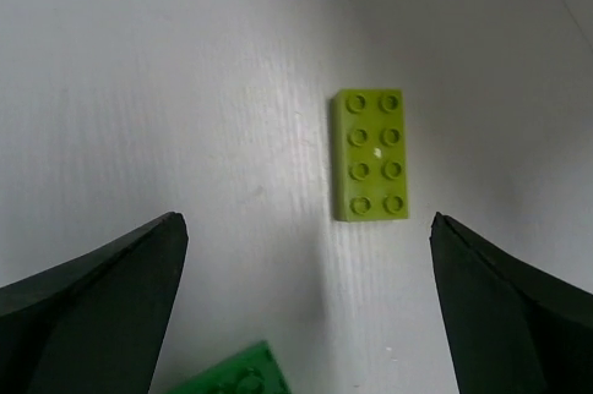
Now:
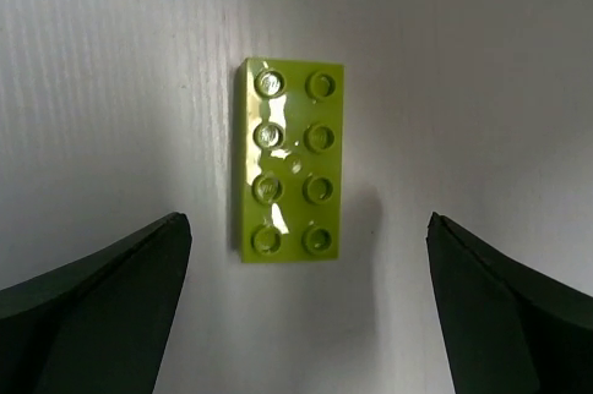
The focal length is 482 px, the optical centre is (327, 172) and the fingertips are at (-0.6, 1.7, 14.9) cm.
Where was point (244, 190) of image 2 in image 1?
[344, 172]
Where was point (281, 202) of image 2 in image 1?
[368, 179]
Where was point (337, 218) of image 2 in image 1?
[406, 189]
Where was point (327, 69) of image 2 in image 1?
[392, 92]
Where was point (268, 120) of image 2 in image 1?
[356, 126]
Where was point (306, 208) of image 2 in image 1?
[385, 182]
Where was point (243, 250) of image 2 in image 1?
[345, 211]
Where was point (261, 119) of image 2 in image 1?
[352, 126]
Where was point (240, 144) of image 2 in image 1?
[339, 144]
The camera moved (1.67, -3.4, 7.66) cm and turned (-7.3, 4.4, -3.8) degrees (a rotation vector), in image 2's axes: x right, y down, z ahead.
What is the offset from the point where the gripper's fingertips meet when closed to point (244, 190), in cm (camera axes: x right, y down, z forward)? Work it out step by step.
Match in image 1: (344, 172)
Lens distortion: small
With the camera's turn undone = (344, 172) rotated by (7.3, -4.4, 3.8) degrees = (309, 110)
Shift in y = 110 − 190 = -80 px
Pixels from centre = 110 − 172 = -62 px
Depth = (focal length × move down − pixels from centre × move ahead) / shift = (482 × (-3.4) − (-62) × 7.66) / (-80) = (-1638.8 − (-474.92)) / (-80) = -1163.88 / (-80) = 14.5 cm
Right of the camera = (x − centre x) × depth / focal length = (244 − 327) × 14.5 / 482 = -2.5 cm
Down from the camera = (y − centre y) × depth / focal length = (190 − 172) × 14.5 / 482 = 0.5 cm
From the fingertips = (right, down, depth) − fingertips = (-2.5, 0.5, 14.5) − (-0.6, 1.7, 14.9) = (-1.9, -1.2, -0.4) cm
Is that point where the fingertips would close? maybe
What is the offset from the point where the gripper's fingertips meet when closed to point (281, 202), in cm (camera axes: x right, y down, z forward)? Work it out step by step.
Match in image 1: (368, 179)
Lens distortion: small
With the camera's turn undone = (368, 179) rotated by (7.3, -4.4, 3.8) degrees = (332, 119)
Shift in y = 119 − 202 = -83 px
Pixels from centre = 119 − 172 = -53 px
Depth = (focal length × move down − pixels from centre × move ahead) / shift = (482 × (-3.4) − (-53) × 7.66) / (-83) = (-1638.8 − (-405.98)) / (-83) = -1232.82 / (-83) = 14.9 cm
Right of the camera = (x − centre x) × depth / focal length = (281 − 327) × 14.9 / 482 = -1.4 cm
Down from the camera = (y − centre y) × depth / focal length = (202 − 172) × 14.9 / 482 = 0.9 cm
From the fingertips = (right, down, depth) − fingertips = (-1.4, 0.9, 14.9) − (-0.6, 1.7, 14.9) = (-0.8, -0.8, 0.0) cm
Is that point where the fingertips would close? yes
